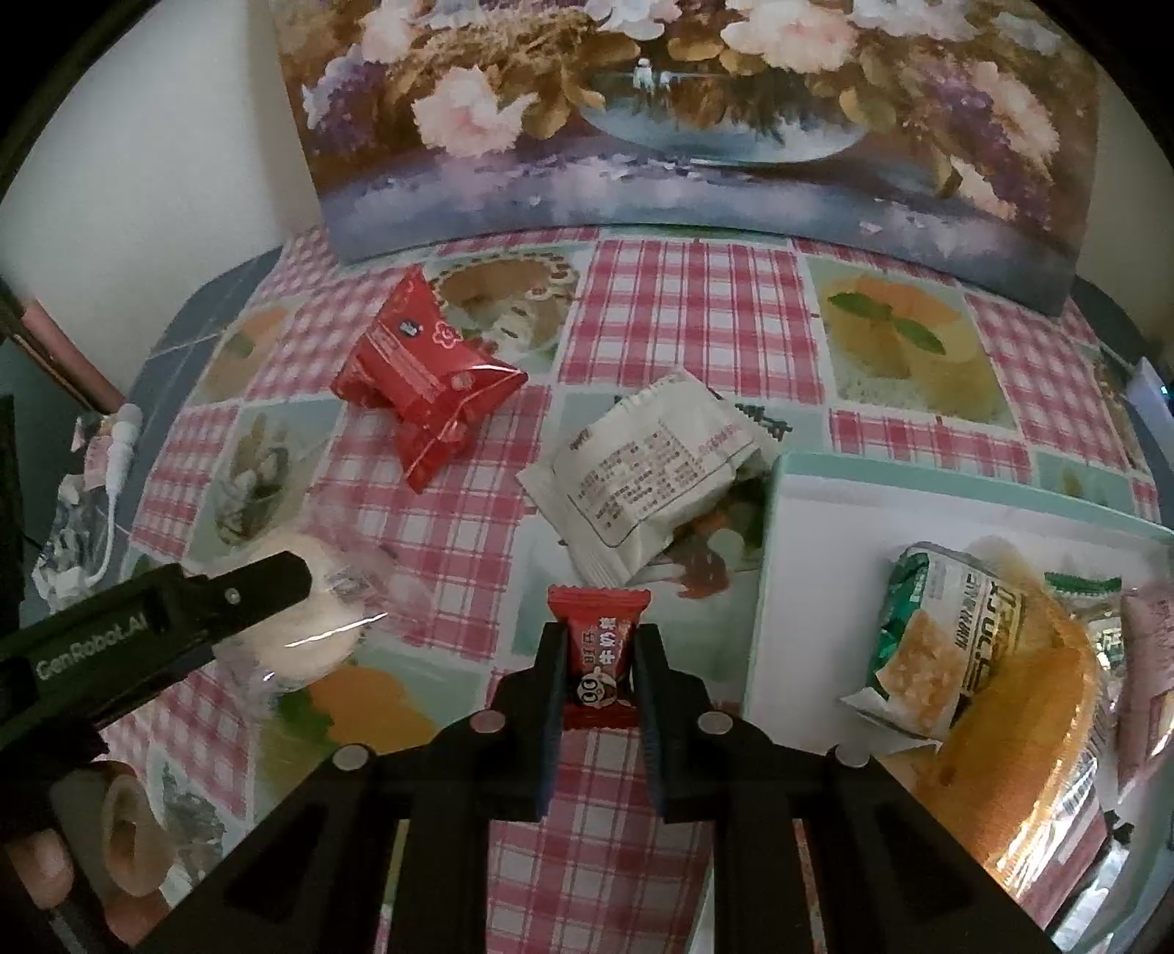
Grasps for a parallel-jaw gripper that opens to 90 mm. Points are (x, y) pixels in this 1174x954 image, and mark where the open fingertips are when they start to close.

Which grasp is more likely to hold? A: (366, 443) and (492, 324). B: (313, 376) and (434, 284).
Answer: A

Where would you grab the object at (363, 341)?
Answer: [[363, 432], [489, 332]]

